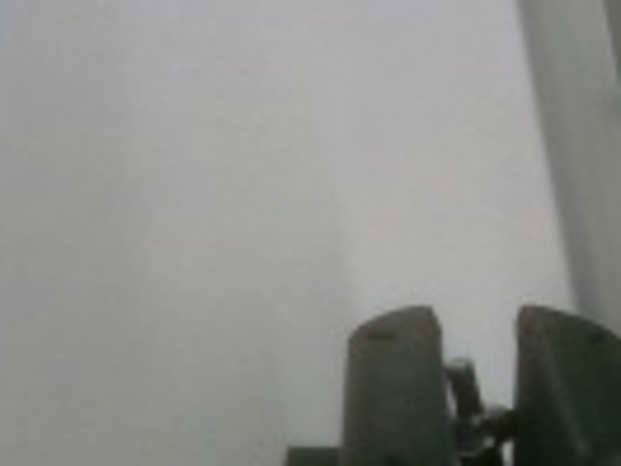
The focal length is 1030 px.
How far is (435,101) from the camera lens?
16.8 cm

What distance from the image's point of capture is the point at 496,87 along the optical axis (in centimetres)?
16.9

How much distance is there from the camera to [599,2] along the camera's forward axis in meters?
0.172

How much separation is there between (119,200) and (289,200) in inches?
1.04

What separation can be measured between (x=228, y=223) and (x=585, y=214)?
0.189 feet

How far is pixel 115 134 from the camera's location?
0.166 m

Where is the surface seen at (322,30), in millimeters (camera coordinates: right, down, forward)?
(2, -33, 170)

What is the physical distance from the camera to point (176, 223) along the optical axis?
16.4 centimetres

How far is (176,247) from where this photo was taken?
0.163 meters

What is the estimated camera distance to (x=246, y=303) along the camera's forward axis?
16.1 cm

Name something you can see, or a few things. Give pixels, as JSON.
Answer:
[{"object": "small metal screw", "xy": [472, 440]}]

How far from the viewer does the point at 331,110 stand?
0.550ft

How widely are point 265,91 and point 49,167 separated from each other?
3.6cm

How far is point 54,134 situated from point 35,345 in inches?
1.32

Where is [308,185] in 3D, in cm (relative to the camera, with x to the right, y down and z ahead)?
(0.0, -0.7, 16.5)
